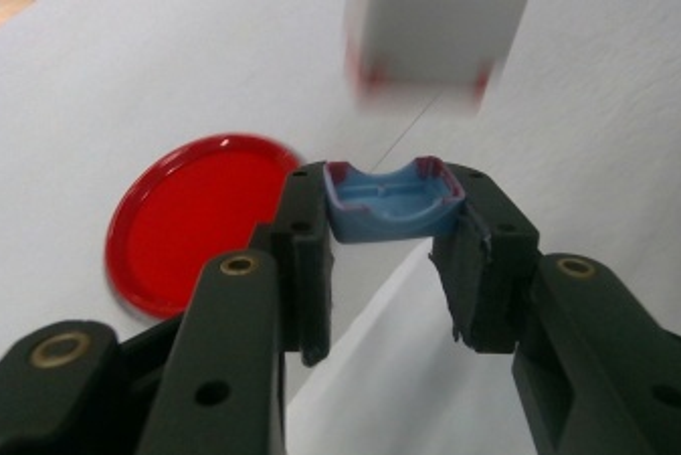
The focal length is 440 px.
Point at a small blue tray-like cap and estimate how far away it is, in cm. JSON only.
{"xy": [376, 219], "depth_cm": 8.8}
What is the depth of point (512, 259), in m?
0.077
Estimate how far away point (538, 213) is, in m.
0.144
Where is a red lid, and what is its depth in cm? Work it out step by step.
Pixel: (195, 207)
Edge pixels: (115, 289), (263, 140)
Span in the image = sqrt((263 - 115)**2 + (289 - 140)**2) = 210 px
True span ~ 7.3 cm
Distance = focal length * true span / span in the image = 440 * 7.3 / 210 = 15.3 cm
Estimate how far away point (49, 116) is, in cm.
22.7
